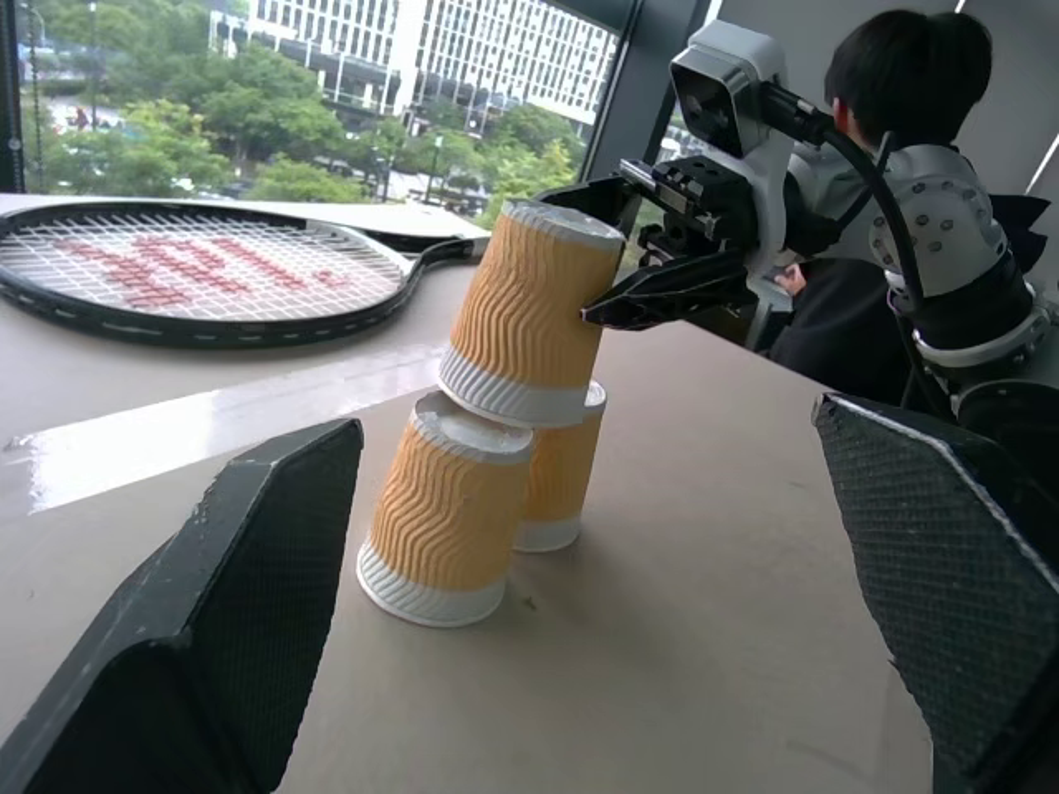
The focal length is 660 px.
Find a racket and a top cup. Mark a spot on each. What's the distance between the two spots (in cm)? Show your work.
Racket: pixel (134, 272), depth ~ 47.5 cm
Top cup: pixel (520, 356), depth ~ 26.6 cm
Offset across the image ~ 29.7 cm
Depth offset = 47.5 - 26.6 = 20.9 cm
Distance = sqrt(offset across the image**2 + depth offset**2) = sqrt(29.7**2 + 20.9**2) = 36.3 cm
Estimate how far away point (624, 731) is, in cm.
24.8
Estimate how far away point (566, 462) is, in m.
0.330
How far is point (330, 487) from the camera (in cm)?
8.6
